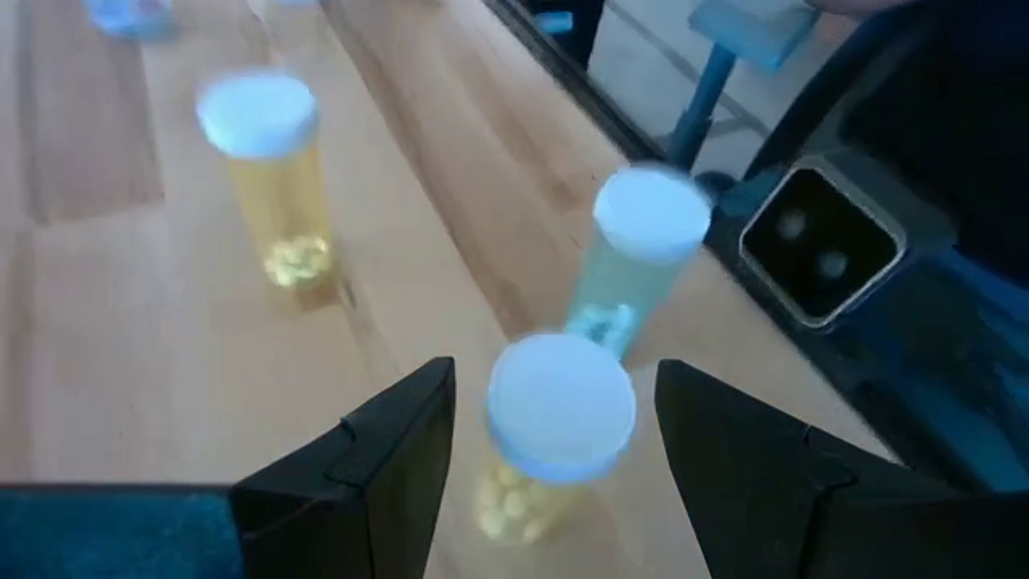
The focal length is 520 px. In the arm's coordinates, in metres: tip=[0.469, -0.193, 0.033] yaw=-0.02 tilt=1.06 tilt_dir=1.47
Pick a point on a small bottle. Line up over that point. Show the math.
Small bottle: at (651, 206)
Where the gripper would land: (565, 384)
Gap right in the image ≈ 0.020 m
Gap up in the image ≈ 0.039 m
Image right, in the arm's axes = (cos(yaw), sin(yaw)) = (cos(-0.02), sin(-0.02)) = (1.000, -0.020)
Image up, in the arm's axes = (-sin(yaw), cos(yaw)) = (0.020, 1.000)
Move = gap right × image right + gap up × image up = 0.020 × (1.000, -0.020) + 0.039 × (0.020, 1.000) = (0.021, 0.039) m
Target = tip + move = (0.469, -0.193) + (0.021, 0.039) = (0.490, -0.154) m
Distance to move = √(0.021² + 0.039²) = 0.044 m
Lined up to begin with (within 0.02 m)? 0.044 ≥ 0.02, so no
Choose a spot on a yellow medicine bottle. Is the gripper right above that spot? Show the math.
Yellow medicine bottle: at (259, 105)
Where the gripper would land: (565, 384)
Gap right in the image ≈ -0.076 m
Gap up in the image ≈ 0.060 m
Image right, in the arm's axes = (cos(yaw), sin(yaw)) = (cos(-0.02), sin(-0.02)) = (1.000, -0.020)
Image up, in the arm's axes = (-sin(yaw), cos(yaw)) = (0.020, 1.000)
Move = gap right × image right + gap up × image up = -0.076 × (1.000, -0.020) + 0.060 × (0.020, 1.000) = (-0.075, 0.062) m
Target = tip + move = (0.469, -0.193) + (-0.075, 0.062) = (0.394, -0.131) m
Distance to move = √((-0.075)² + 0.062²) = 0.097 m
Lined up (within 0.02 m)? 0.097 ≥ 0.02, so no
